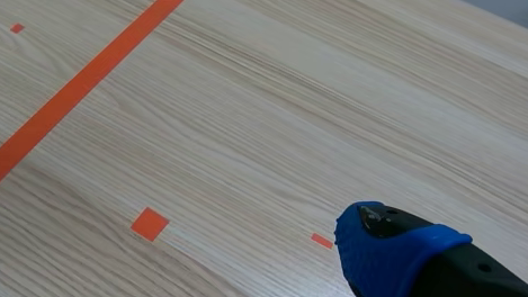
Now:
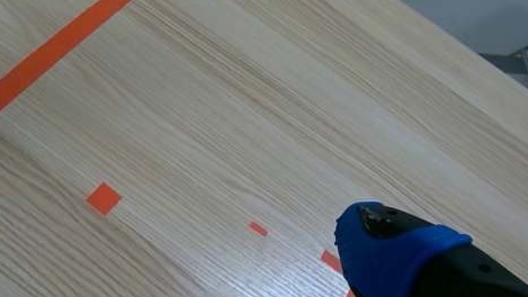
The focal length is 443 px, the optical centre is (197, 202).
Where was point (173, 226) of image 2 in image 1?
[228, 247]
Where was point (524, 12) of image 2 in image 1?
out of view
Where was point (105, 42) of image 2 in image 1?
[136, 67]
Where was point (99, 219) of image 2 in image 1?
[147, 247]
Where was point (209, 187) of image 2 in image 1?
[262, 201]
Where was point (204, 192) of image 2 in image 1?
[257, 207]
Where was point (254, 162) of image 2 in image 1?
[308, 170]
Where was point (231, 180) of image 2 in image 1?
[285, 192]
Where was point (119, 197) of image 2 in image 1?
[166, 221]
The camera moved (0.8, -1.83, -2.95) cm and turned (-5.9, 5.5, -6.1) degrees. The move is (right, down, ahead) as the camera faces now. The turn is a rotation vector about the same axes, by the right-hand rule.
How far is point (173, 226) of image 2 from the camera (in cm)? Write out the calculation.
Same point in image 1: (228, 247)
Lens distortion: small
Without the rotation = (228, 247) rotated by (5.9, -5.5, 6.1) degrees = (183, 202)
Shift in y = 202 - 226 = -24 px
Pixels from centre = 202 - 202 = 0 px
Depth = (focal length × move down - pixels from centre × move ahead) / shift = (443 × (-1.83) - 0 × (-2.95)) / (-24) = (-810.69 - 0) / (-24) = -810.69 / (-24) = 33.8 cm
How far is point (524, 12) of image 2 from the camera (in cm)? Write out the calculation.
Same point in image 1: out of view, so can't triangulate
Estimated depth ≈ 131.8 cm
